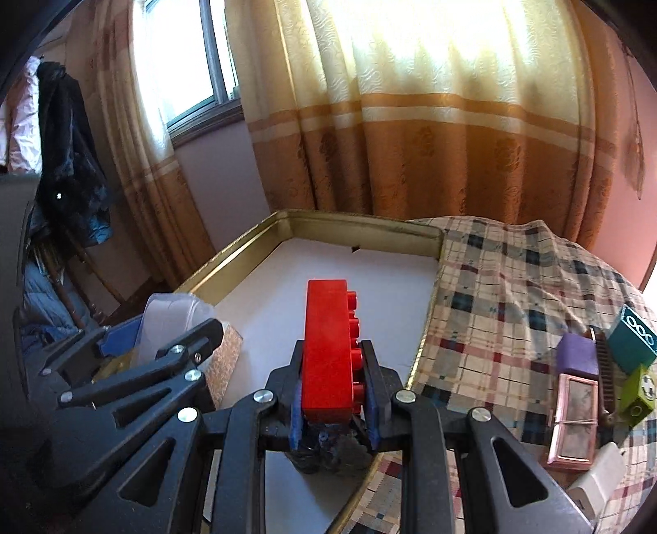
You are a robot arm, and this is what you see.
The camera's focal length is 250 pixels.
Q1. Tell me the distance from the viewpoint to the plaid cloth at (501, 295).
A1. 210mm

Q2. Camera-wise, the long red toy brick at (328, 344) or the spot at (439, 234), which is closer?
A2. The long red toy brick at (328, 344)

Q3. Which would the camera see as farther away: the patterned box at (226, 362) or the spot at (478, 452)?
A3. The patterned box at (226, 362)

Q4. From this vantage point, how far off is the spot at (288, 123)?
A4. 524mm

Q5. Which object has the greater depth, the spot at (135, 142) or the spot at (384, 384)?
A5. The spot at (135, 142)

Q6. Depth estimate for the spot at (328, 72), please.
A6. 430mm

